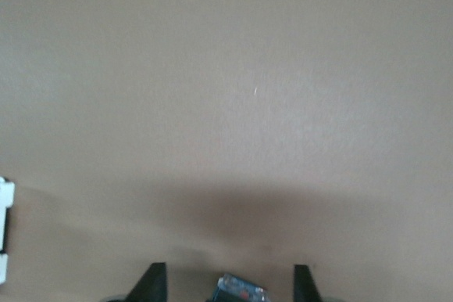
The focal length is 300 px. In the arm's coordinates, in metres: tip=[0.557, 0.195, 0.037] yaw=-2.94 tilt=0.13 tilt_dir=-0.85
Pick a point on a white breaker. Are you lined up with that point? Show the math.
White breaker: at (5, 186)
Spot straight below the gripper: (239, 255)
Offset right in the picture ~ -0.164 m
Offset up in the picture ~ 0.049 m
Picture right, in the arm's axes = (cos(yaw), sin(yaw)) = (cos(-2.94), sin(-2.94)) = (-0.980, -0.200)
Picture up, in the arm's axes = (-sin(yaw), cos(yaw)) = (0.200, -0.980)
Move = offset right * picture right + offset up * picture up = -0.164 * (-0.980, -0.200) + 0.049 * (0.200, -0.980) = (0.171, -0.015) m
Target = tip + move = (0.557, 0.195) + (0.171, -0.015) = (0.728, 0.180) m
Distance to move = sqrt(0.171**2 + (-0.015)**2) = 0.172 m
Lined up (within 0.02 m)? 0.172 >= 0.02, so no
